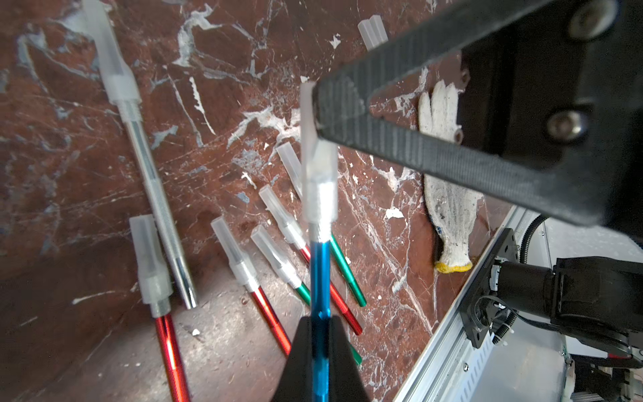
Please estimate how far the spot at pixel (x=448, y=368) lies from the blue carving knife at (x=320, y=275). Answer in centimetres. 30.5 centimetres
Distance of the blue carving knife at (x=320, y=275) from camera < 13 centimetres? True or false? true
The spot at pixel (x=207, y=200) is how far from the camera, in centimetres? 13.4 centimetres
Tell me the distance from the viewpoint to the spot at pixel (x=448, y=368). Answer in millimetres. 278 millimetres
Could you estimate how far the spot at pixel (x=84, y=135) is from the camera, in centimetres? 10.6 centimetres
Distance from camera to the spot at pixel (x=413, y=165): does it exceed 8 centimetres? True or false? false
